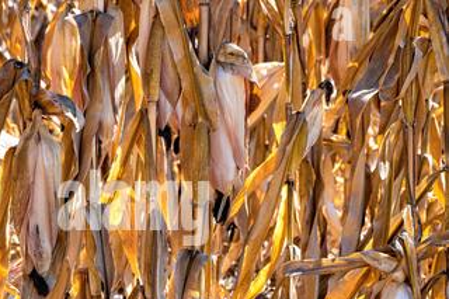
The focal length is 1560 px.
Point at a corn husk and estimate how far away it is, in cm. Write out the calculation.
Position in the image: (37, 193)
Edge pixels: (37, 111), (37, 270)
Apparent span = 270 − 111 = 159 px
True span ≈ 25.9 cm
Distance from the camera = focal length × true span ÷ apparent span = 1560 × 25.9 ÷ 159 = 254.1 cm
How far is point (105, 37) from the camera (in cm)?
255.4
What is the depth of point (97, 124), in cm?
258.4
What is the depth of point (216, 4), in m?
2.526
